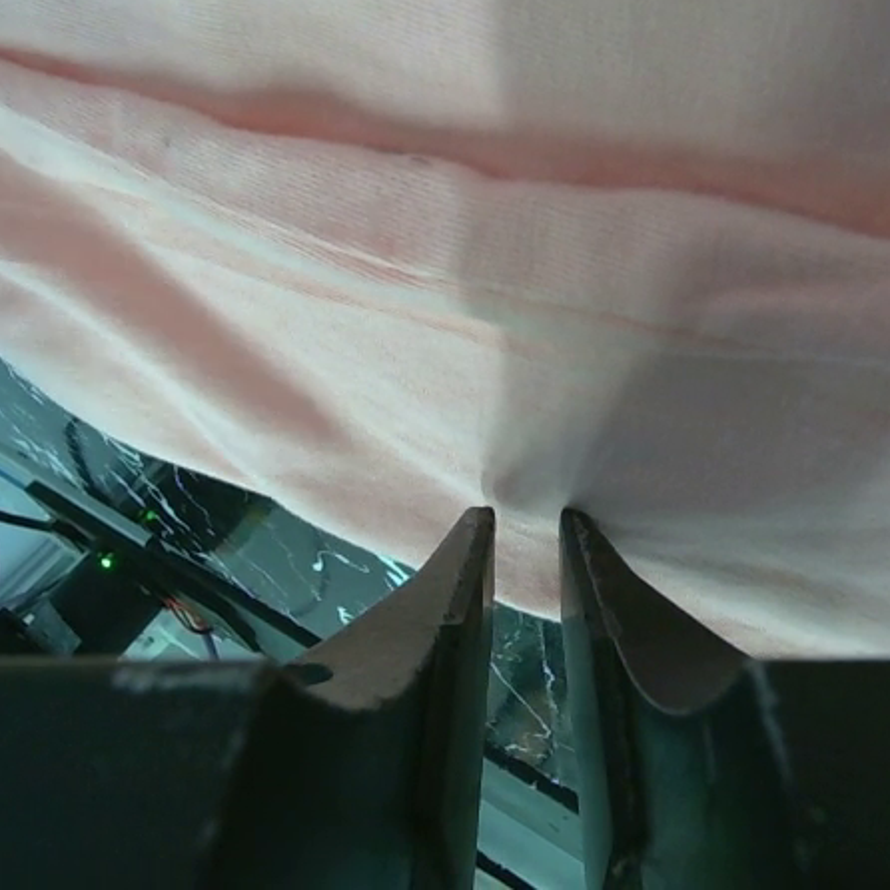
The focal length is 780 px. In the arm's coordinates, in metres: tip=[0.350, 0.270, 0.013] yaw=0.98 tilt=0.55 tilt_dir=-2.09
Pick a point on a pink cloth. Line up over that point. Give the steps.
Pink cloth: at (747, 246)
Where the gripper would land: (531, 512)
Error right in the image ≈ 0.026 m
Error up in the image ≈ 0.071 m
Image right, in the arm's axes = (cos(yaw), sin(yaw)) = (cos(0.98), sin(0.98)) = (0.557, 0.830)
Image up, in the arm's axes = (-sin(yaw), cos(yaw)) = (-0.830, 0.557)
Move = error right × image right + error up × image up = 0.026 × (0.557, 0.830) + 0.071 × (-0.830, 0.557) = (-0.044, 0.061) m
New position = tip + move = (0.350, 0.270) + (-0.044, 0.061) = (0.306, 0.331) m
Length of the move = √((-0.044)² + 0.061²) = 0.075 m
Lined up to begin with (within 0.02 m)? 0.075 ≥ 0.02, so no
